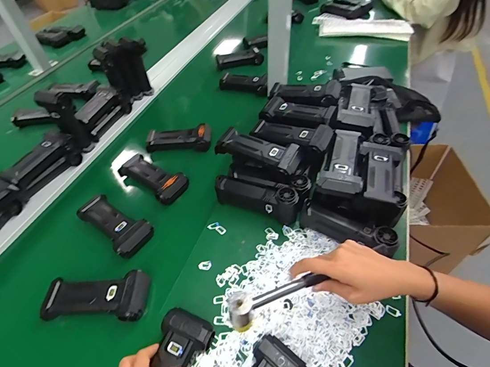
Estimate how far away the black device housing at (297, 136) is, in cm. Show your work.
Edge pixels: (255, 126), (331, 140)
Real size ≈ 14.9 cm
Apparent size = sqrt((331 - 255)^2 + (140 - 126)^2) = 77 px
Focal length ≈ 290 px
Depth = focal length * real size / apparent size = 290 * 14.9 / 77 = 56.1 cm
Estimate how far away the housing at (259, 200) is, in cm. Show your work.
Edge pixels: (215, 180), (300, 208)
Real size ≈ 16.8 cm
Apparent size = sqrt((300 - 215)^2 + (208 - 180)^2) = 89 px
Depth = focal length * real size / apparent size = 290 * 16.8 / 89 = 54.7 cm
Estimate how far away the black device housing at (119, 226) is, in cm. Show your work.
Edge pixels: (91, 199), (142, 246)
Real size ≈ 13.4 cm
Apparent size = sqrt((142 - 91)^2 + (246 - 199)^2) = 69 px
Depth = focal length * real size / apparent size = 290 * 13.4 / 69 = 56.3 cm
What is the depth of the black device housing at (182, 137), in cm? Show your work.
Edge pixels: (147, 138), (211, 137)
Real size ≈ 15.8 cm
Apparent size = sqrt((211 - 147)^2 + (138 - 137)^2) = 64 px
Depth = focal length * real size / apparent size = 290 * 15.8 / 64 = 71.6 cm
